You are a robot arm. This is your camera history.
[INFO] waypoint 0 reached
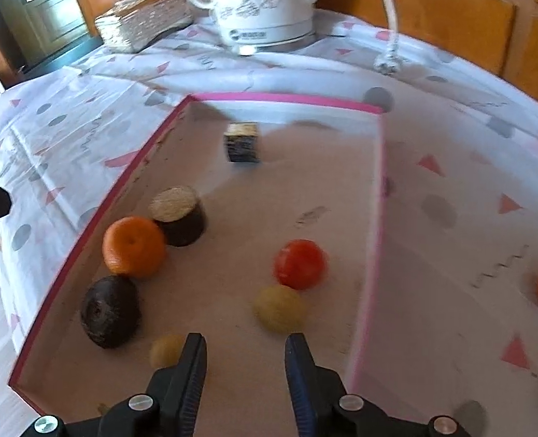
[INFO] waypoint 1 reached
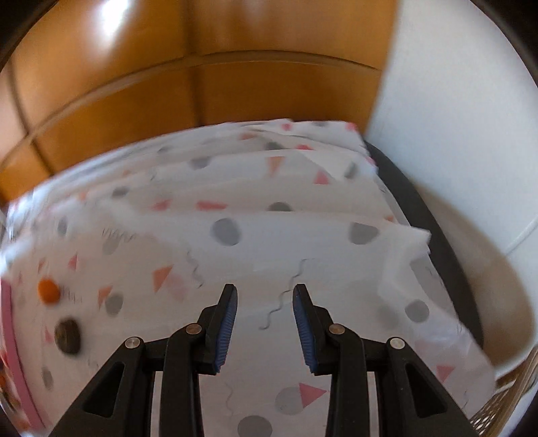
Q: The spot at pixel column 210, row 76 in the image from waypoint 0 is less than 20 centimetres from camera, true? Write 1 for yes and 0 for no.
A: 0
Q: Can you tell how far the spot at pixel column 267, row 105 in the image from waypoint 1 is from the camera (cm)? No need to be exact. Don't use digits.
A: Thirty-three centimetres.
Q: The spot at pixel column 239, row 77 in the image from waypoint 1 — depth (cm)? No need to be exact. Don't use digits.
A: Twenty-seven centimetres.
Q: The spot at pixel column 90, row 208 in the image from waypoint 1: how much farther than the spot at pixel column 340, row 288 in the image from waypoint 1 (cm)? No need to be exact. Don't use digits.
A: Three centimetres.
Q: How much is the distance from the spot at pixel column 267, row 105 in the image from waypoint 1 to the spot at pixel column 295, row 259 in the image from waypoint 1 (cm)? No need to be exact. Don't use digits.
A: Twenty-nine centimetres.
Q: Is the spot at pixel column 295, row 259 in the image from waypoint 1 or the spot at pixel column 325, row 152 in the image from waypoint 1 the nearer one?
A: The spot at pixel column 295, row 259 in the image from waypoint 1.
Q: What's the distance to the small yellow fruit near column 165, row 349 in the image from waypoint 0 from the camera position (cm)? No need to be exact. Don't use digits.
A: Fifteen centimetres.
